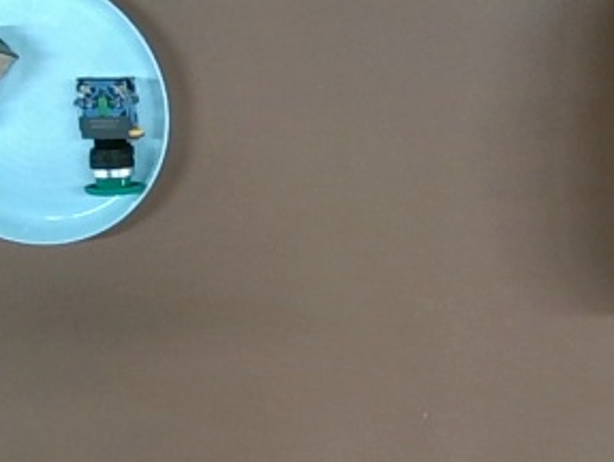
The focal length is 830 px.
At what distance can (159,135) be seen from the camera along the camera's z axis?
0.576 metres

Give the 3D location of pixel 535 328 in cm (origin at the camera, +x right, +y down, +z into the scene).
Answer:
(17.1, 7.3, 60.9)

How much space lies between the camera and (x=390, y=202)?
0.589 m

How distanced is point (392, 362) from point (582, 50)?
26.3 cm

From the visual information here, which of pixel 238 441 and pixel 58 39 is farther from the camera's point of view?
pixel 238 441

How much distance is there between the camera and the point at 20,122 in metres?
0.587

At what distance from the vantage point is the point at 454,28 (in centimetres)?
55.4

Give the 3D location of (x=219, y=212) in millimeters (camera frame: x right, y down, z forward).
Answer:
(-62, -13, 598)

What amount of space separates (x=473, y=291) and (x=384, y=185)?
0.343 feet

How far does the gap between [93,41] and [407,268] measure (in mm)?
268

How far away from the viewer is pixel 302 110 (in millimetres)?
575

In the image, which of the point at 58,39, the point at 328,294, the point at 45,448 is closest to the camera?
the point at 58,39

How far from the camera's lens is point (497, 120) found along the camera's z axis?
22.39 inches

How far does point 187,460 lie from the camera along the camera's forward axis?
2.147 ft

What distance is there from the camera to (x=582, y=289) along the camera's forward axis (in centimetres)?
59.9

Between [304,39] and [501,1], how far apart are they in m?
0.134

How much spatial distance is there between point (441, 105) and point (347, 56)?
0.073m

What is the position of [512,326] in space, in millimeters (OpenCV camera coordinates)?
(154, 71, 610)

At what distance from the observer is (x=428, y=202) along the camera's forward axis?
587 mm

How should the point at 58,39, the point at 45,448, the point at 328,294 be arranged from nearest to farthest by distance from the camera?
the point at 58,39, the point at 328,294, the point at 45,448

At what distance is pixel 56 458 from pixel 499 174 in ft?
1.333

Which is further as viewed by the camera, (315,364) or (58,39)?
(315,364)

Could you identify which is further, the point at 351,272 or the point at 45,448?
the point at 45,448
